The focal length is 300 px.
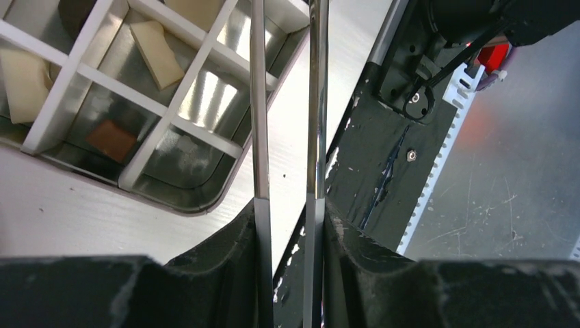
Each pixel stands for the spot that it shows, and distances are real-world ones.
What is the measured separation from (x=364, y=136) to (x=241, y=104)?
0.369 feet

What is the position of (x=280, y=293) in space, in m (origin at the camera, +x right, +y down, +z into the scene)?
(-0.012, 0.115, 0.263)

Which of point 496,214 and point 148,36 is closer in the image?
point 148,36

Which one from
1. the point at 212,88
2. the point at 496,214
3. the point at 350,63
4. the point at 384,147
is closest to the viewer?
the point at 212,88

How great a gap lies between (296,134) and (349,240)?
0.155 meters

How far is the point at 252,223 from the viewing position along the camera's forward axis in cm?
10.5

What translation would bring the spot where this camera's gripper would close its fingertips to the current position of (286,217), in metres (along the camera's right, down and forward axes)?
(-0.005, 0.026, 0.100)

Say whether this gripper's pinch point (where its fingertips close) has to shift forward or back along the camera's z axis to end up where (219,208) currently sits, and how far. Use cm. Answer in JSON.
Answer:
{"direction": "forward", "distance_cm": 7.6}

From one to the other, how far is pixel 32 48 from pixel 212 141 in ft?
0.281

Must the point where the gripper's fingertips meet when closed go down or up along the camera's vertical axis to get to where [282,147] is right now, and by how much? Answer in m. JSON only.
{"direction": "up", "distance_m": 0.033}

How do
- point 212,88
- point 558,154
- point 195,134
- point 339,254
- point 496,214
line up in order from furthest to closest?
point 558,154 > point 496,214 > point 212,88 > point 195,134 > point 339,254

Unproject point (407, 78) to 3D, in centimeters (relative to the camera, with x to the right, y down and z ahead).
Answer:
(9.8, -7.5, 25.5)

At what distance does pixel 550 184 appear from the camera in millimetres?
388

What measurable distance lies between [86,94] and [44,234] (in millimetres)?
93

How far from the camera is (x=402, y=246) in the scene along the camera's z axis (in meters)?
0.306

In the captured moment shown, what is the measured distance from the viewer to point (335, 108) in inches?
9.61

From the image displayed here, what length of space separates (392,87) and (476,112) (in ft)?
0.397

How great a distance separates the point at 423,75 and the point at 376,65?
0.042m

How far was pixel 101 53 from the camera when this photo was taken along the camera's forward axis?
155 millimetres

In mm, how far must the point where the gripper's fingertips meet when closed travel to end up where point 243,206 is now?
92

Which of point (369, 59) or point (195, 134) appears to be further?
point (369, 59)

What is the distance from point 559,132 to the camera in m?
0.369

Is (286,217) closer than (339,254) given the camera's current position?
No

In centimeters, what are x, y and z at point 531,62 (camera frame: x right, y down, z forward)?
(26.1, -11.3, 32.3)

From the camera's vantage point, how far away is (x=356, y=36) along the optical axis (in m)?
0.237

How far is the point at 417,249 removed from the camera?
31.6 centimetres

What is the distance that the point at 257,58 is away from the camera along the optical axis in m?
0.107
